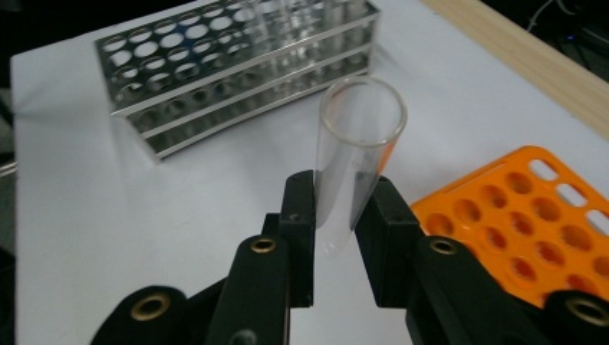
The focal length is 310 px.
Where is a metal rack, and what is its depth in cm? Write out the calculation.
Position in the image: (201, 68)
Edge pixels: (110, 105), (377, 16)
Size in pixels = √((377 - 110)² + (105 - 16)²) = 281 px
Actual size ≈ 23.9 cm
Distance = focal length · actual size / size in pixels = 310 · 23.9 / 281 = 26.4 cm
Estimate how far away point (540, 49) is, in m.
0.382
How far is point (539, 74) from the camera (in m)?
0.359
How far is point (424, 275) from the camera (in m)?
0.065
